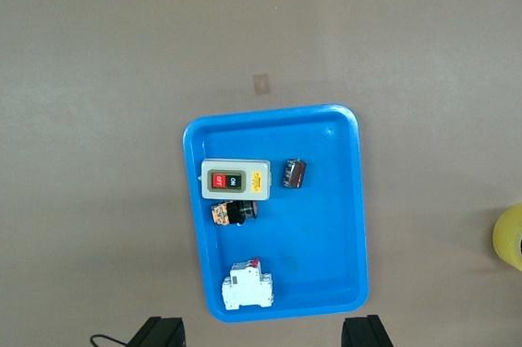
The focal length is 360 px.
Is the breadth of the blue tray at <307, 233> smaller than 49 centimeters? yes
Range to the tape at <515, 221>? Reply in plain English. The tape at <515, 221> sits about 55 centimeters away.
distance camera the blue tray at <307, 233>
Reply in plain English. Roughly 59 centimeters from the viewpoint.
